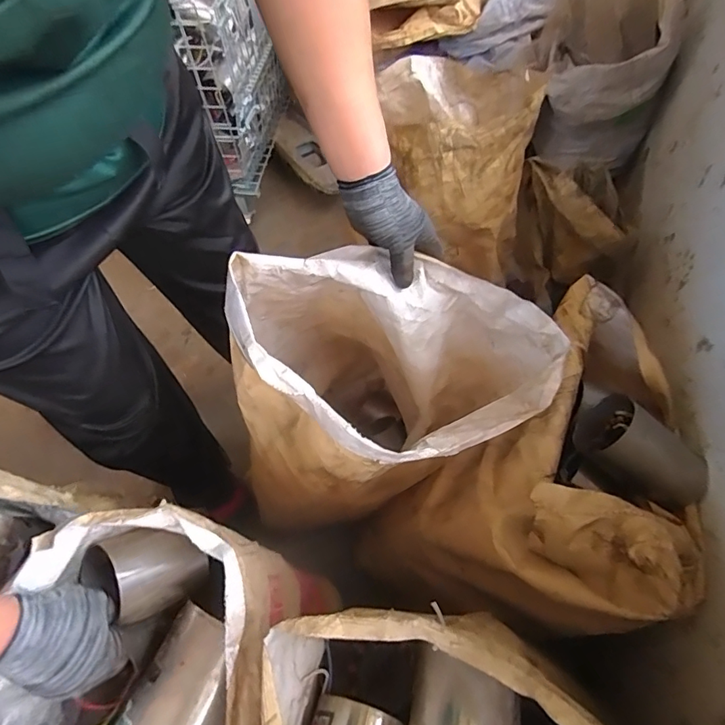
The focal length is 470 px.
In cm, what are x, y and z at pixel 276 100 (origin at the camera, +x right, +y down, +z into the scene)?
(-29.5, -89.3, 161.1)

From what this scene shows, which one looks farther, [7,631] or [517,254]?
[517,254]

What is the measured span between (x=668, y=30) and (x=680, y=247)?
74.1 centimetres

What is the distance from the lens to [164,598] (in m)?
0.511

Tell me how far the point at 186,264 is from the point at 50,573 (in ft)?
1.445

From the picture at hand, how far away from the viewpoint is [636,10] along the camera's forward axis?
46.63 inches

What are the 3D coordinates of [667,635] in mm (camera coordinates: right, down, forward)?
(355, 317, 549)

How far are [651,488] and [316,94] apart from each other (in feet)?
1.972

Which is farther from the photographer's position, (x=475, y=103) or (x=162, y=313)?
(x=162, y=313)

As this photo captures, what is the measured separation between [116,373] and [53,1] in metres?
0.472

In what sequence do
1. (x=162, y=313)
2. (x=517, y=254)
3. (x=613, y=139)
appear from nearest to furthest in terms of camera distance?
(x=517, y=254) < (x=162, y=313) < (x=613, y=139)

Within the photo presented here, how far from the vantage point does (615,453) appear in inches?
23.03

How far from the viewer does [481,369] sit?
716 millimetres

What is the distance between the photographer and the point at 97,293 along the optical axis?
1.932 ft

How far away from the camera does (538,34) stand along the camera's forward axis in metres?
1.361

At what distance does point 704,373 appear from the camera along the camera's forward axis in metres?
0.664

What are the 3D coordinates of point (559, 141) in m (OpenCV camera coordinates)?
(0.633, -0.708, 1.514)

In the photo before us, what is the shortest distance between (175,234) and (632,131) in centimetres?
152.2

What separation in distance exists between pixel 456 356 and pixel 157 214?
448 mm

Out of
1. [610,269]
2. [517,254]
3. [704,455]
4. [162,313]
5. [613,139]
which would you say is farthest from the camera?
[613,139]

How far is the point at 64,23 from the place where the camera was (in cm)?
22.4

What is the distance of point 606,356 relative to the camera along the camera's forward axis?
0.738m
